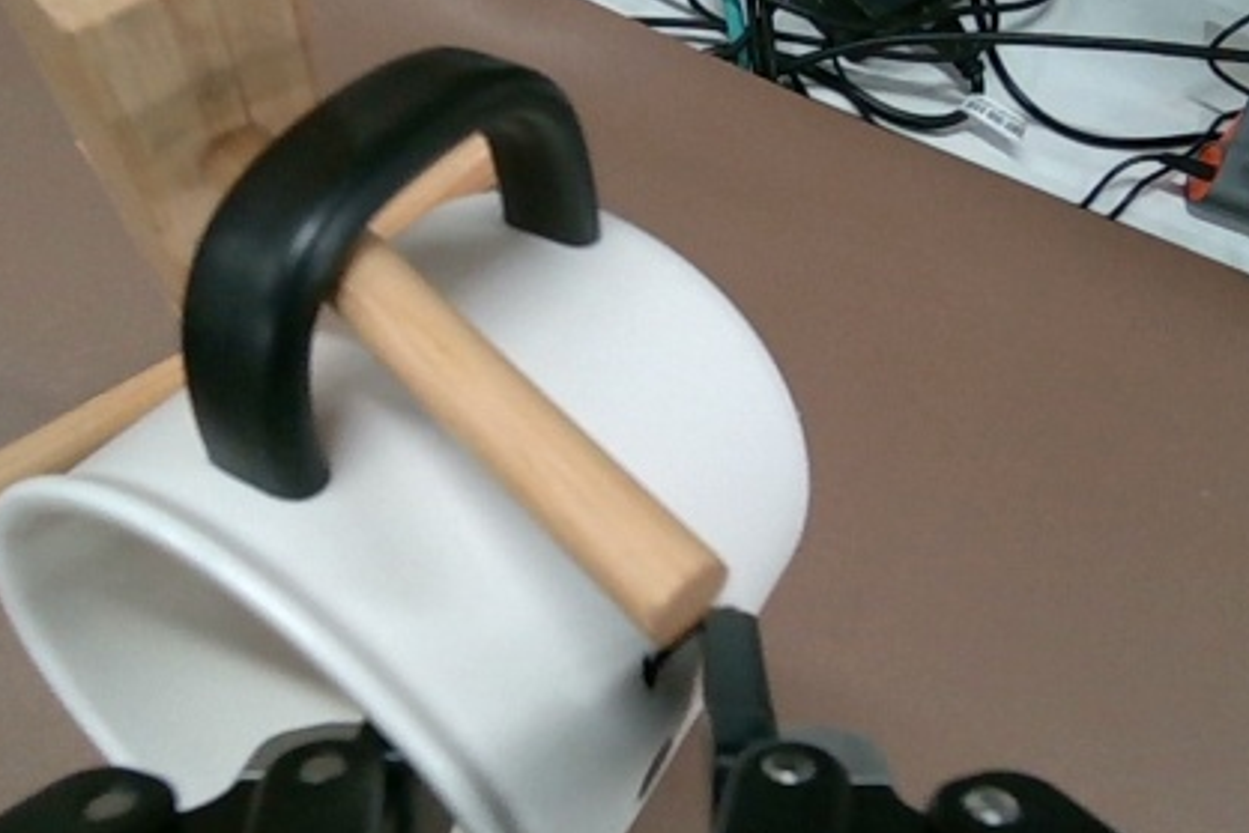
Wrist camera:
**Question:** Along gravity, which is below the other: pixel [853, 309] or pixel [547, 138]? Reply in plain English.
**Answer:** It's pixel [853, 309].

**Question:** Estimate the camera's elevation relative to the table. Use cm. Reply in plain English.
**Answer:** It's 43.4 cm up.

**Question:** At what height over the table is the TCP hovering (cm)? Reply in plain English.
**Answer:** The drop is 26.0 cm.

